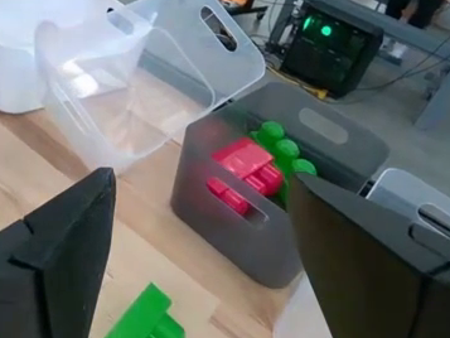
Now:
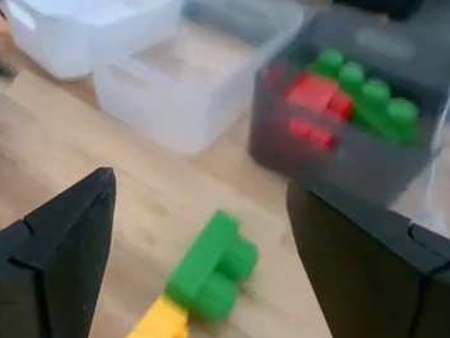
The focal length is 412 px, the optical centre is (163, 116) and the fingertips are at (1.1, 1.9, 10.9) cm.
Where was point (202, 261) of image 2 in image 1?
out of view
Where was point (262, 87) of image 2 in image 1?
[195, 143]
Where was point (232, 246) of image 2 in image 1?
[161, 326]
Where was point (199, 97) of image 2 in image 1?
[139, 152]
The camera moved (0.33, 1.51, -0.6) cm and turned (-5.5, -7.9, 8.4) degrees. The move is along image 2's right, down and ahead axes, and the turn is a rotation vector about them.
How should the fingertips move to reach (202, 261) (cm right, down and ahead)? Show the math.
Match in image 1: out of view, so can't triangulate
Depth ≈ 25.1 cm
Right of the camera = (x − centre x) × depth / focal length = (202 − 163) × 25.1 / 412 = 2.4 cm
Down from the camera = (y − centre y) × depth / focal length = (261 − 116) × 25.1 / 412 = 8.8 cm
Offset = (right, down, depth) − fingertips = (2.4, 8.8, 25.1) − (1.1, 1.9, 10.9) = (1.3, 6.9, 14.2) cm
Between the fingers? no
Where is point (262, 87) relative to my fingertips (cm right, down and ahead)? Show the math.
Match in image 1: (195, 143)
Lens distortion: small
With the camera's turn undone = (195, 143) rotated by (5.5, 7.9, -8.4) degrees = (254, 94)
Shift in x = 254 − 262 = -8 px, too small to triangulate
Depth ≈ 31.5 cm
Right of the camera = (x − centre x) × depth / focal length = (262 − 163) × 31.5 / 412 = 7.6 cm
Down from the camera = (y − centre y) × depth / focal length = (87 − 116) × 31.5 / 412 = -2.2 cm
Offset = (right, down, depth) − fingertips = (7.6, -2.2, 31.5) − (1.1, 1.9, 10.9) = (6.5, -4.1, 20.6) cm
Between the fingers? no
